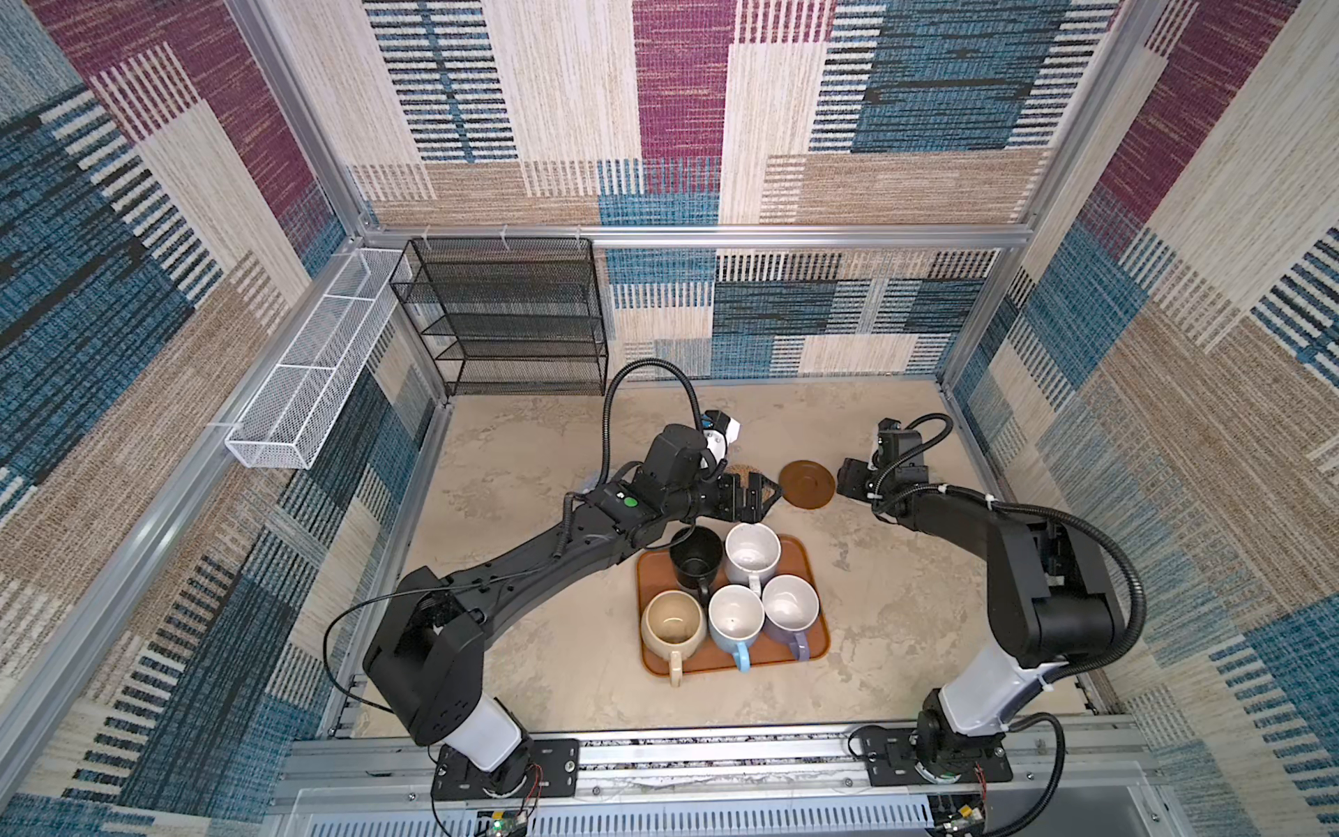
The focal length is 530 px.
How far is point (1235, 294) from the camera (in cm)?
61.8
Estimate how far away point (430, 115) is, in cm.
80.7
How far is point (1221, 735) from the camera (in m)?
0.659
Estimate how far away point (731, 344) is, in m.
1.188
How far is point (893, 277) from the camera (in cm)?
106.9
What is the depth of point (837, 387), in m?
1.229
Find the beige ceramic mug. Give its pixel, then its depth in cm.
(674, 622), 86.6 cm
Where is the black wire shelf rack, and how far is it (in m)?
(497, 317), 1.115 m
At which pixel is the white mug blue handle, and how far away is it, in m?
(736, 612), 0.833 m
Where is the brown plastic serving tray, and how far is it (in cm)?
(707, 607), 78.8 cm
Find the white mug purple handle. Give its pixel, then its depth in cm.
(791, 603), 86.6 cm
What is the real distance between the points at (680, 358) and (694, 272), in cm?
21.9
